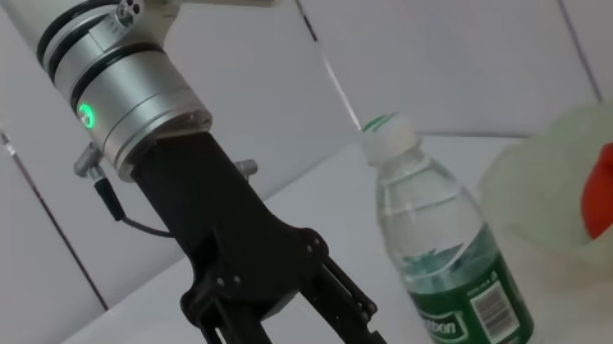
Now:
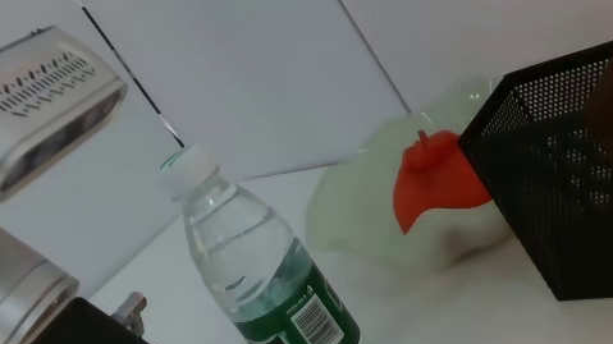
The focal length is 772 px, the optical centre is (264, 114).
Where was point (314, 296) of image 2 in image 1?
[496, 282]
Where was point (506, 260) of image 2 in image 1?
out of view
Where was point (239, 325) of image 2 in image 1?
[415, 295]
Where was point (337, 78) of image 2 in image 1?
[526, 52]
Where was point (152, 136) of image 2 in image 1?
[316, 77]
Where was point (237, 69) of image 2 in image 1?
[417, 26]
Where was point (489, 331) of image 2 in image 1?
out of view
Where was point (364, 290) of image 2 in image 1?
[532, 278]
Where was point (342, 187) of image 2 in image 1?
[521, 168]
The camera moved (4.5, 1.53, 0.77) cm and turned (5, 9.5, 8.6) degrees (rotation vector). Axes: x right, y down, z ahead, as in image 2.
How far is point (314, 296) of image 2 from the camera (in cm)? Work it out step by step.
In image 1: (496, 282)
Lens distortion: small
With the camera's turn undone = (496, 282) rotated by (-5, -9.5, -8.6) degrees = (392, 319)
Shift in x = 392 - 314 = 78 px
Pixels from centre = 392 - 264 = 128 px
Depth = (focal length · move right - pixels from centre · move ahead) / shift = (772 · 4.5 - 128 · 0.77) / 78 = (3474 - 98.56) / 78 = 3375.44 / 78 = 43.3 cm
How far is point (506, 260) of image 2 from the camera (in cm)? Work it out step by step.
In image 1: out of view, so can't triangulate
Depth ≈ 49.3 cm
